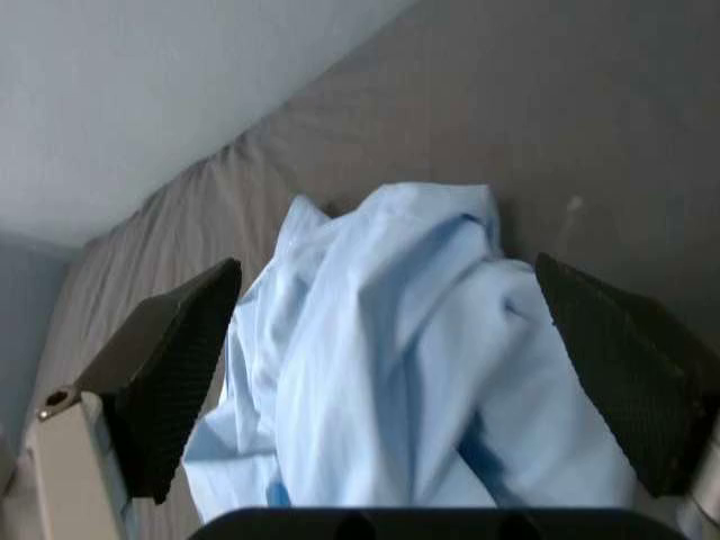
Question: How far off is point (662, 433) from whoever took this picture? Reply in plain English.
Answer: 7.3 cm or so.

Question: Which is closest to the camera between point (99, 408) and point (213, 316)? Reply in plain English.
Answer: Point (99, 408) is nearer the lens.

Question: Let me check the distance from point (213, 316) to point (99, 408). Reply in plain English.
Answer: It comes to 3.6 cm.

